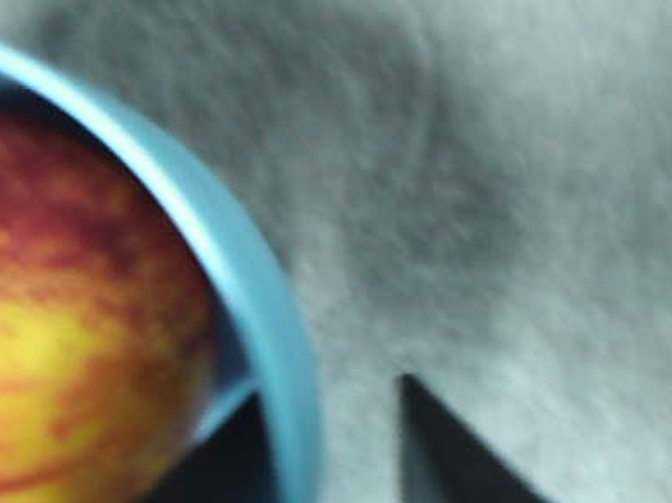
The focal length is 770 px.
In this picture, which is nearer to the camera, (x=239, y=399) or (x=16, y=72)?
(x=16, y=72)

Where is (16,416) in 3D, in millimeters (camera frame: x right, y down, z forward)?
(-37, 19, 91)

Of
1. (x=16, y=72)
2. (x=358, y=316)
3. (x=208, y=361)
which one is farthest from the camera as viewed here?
(x=358, y=316)

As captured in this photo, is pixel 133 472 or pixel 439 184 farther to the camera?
pixel 439 184

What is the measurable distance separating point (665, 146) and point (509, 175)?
2.5cm

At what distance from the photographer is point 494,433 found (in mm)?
140

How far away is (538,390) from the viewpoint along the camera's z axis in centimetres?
13.6

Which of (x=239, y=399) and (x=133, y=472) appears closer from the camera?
(x=133, y=472)

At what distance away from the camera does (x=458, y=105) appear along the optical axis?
13.2 cm

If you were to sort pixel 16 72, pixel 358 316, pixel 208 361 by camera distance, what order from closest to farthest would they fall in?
1. pixel 16 72
2. pixel 208 361
3. pixel 358 316

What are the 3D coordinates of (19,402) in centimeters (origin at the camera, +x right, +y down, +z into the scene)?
(-3.7, 1.8, 9.1)

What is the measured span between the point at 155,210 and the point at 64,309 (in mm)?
26

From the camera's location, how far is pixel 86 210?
10.6cm

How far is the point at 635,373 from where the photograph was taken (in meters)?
0.131

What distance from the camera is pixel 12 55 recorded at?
9.9 centimetres

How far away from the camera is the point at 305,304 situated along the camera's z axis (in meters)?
0.146

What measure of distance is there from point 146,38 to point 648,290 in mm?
101

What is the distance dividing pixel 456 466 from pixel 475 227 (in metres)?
0.052

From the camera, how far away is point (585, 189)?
0.128 metres

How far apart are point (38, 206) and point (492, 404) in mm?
83

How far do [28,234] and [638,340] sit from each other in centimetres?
9.6

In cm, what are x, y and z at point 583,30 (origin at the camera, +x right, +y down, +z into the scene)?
(4.0, -3.6, 12.4)

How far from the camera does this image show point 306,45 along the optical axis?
13.7 centimetres
